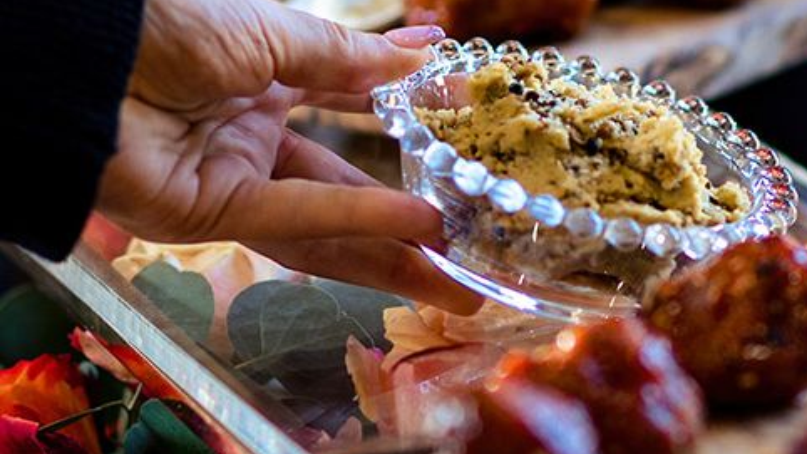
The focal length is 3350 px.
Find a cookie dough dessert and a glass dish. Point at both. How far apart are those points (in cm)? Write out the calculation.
Cookie dough dessert: at (585, 146), depth ~ 107.8 cm
Glass dish: at (553, 230), depth ~ 104.9 cm
Gap in the image plane ~ 3.0 cm
Depth gap = 107.8 - 104.9 = 2.9 cm
Total distance = sqrt(gap in the image plane**2 + depth gap**2) = sqrt(3.0**2 + 2.9**2) = 4.2 cm
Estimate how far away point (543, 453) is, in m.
0.814
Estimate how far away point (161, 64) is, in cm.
105.6
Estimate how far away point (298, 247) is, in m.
1.099
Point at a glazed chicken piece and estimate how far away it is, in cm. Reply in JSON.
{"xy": [760, 322], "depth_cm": 91.5}
